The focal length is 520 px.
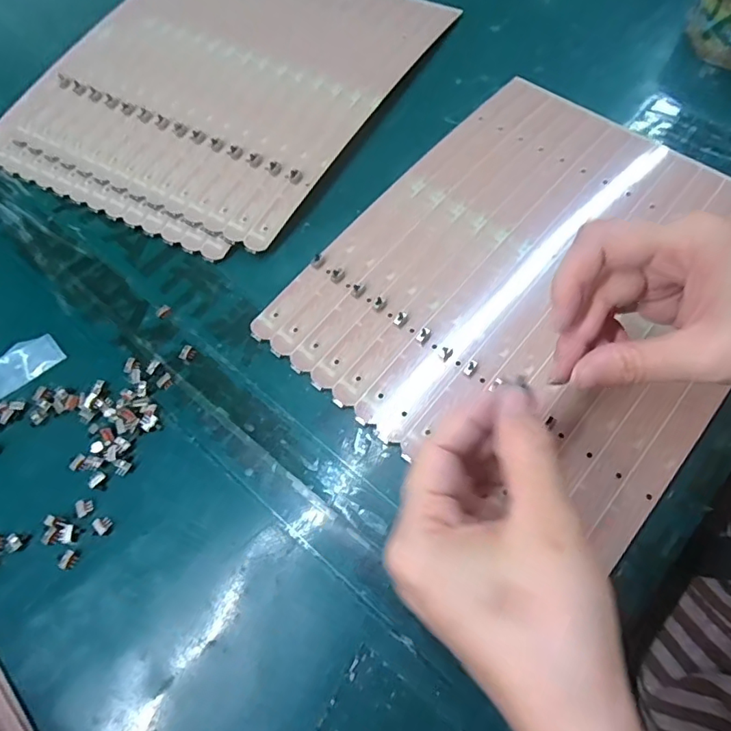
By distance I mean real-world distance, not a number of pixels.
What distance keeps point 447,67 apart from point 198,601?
16.25 inches

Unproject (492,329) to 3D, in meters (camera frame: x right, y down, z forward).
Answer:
(0.076, -0.021, 0.303)

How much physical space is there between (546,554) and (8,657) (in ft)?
0.883

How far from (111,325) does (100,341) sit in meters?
0.012

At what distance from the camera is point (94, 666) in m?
0.258

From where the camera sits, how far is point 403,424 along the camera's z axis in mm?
288

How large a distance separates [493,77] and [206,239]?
25.9cm

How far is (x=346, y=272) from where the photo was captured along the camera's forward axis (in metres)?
0.331

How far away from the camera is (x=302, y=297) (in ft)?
1.078

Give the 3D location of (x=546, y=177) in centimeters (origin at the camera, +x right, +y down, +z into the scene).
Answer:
(12.5, -12.9, 35.0)

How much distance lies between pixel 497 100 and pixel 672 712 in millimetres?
425

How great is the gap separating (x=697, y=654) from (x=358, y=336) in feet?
0.949

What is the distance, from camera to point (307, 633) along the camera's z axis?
0.251 metres

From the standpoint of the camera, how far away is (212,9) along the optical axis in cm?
45.9

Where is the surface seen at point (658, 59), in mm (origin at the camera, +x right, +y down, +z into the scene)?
(235, -245, 402)

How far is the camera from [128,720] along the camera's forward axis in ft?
0.801

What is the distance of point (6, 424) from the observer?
0.320 metres

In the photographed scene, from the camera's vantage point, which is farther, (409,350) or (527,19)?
(527,19)

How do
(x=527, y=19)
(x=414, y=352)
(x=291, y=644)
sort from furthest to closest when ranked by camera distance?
1. (x=527, y=19)
2. (x=414, y=352)
3. (x=291, y=644)

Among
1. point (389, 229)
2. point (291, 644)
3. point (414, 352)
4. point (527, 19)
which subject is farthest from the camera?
point (527, 19)

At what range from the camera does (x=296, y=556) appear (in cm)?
26.7

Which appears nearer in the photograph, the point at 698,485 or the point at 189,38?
the point at 698,485

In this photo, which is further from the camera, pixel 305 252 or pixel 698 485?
pixel 305 252
